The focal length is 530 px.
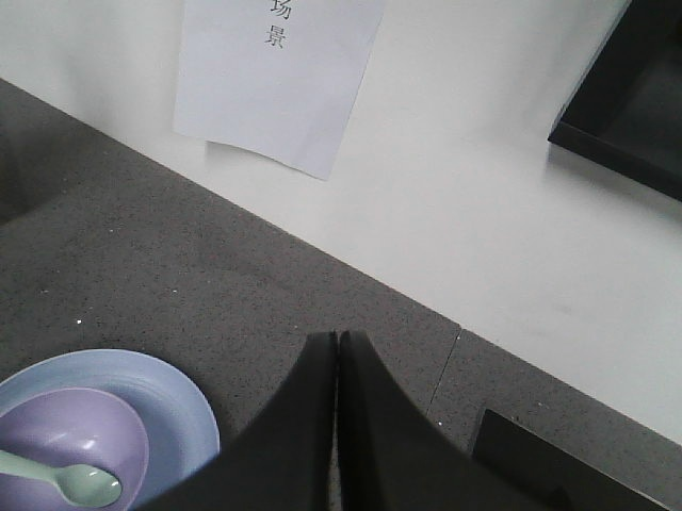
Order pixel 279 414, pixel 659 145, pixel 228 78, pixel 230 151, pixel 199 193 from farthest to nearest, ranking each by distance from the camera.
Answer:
pixel 199 193
pixel 230 151
pixel 228 78
pixel 659 145
pixel 279 414

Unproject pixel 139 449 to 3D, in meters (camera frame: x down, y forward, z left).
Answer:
(0.199, 0.488, 0.186)

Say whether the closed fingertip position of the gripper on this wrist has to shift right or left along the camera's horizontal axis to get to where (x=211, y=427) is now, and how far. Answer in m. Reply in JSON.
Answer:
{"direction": "left", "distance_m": 0.124}

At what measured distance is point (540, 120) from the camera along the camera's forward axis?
1.715 ft

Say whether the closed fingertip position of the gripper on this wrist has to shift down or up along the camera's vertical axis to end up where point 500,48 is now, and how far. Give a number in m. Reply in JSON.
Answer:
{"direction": "up", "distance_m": 0.204}

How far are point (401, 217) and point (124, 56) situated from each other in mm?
422

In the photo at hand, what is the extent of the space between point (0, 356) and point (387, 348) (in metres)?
0.42

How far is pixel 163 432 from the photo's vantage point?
502 millimetres

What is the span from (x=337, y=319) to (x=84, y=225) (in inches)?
13.78

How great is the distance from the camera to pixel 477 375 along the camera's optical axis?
0.65m

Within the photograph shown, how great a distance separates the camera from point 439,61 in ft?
1.75

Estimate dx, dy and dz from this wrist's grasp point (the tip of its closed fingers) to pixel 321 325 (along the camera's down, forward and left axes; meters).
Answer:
(0.085, 0.537, 0.026)

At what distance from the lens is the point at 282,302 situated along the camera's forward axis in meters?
0.67

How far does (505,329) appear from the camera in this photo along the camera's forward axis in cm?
67.9

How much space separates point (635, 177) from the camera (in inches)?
17.95

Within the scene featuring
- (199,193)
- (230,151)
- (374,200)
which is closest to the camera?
(374,200)

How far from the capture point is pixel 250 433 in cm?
7.6

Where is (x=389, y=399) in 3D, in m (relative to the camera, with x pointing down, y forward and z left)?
(0.027, 0.087, -0.008)

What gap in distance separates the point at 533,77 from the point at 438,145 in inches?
4.71

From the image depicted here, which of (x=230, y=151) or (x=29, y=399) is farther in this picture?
(x=230, y=151)

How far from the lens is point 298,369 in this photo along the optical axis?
0.316 ft

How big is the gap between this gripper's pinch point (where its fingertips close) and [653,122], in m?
0.41

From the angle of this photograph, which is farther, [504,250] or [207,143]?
[207,143]

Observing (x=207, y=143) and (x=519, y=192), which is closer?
(x=519, y=192)

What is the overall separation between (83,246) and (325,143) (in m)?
0.33

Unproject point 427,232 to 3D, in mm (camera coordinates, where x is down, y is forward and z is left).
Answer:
(-1, 651, -106)

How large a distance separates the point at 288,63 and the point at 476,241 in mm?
298
